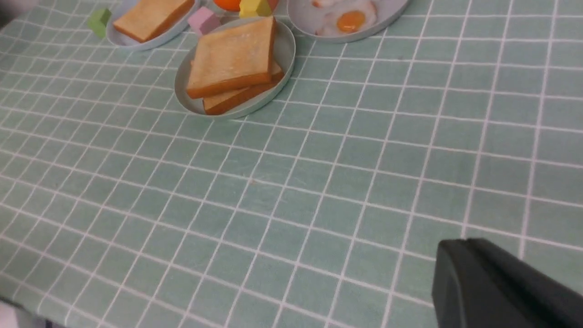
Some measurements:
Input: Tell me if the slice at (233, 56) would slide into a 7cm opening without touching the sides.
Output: No.
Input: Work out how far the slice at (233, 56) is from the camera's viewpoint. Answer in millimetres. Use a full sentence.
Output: The range from the camera to the slice at (233, 56) is 549mm.
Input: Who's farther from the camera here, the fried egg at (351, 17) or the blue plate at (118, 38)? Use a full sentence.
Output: Comparing the blue plate at (118, 38) and the fried egg at (351, 17), the more distant object is the blue plate.
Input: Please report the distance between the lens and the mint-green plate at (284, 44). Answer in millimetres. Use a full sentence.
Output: From the viewpoint of this photo, the mint-green plate at (284, 44) is 593mm away.
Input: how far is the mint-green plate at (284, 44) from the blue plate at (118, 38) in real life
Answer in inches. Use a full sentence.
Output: Taking depth into account, the blue plate at (118, 38) and the mint-green plate at (284, 44) are 13.7in apart.
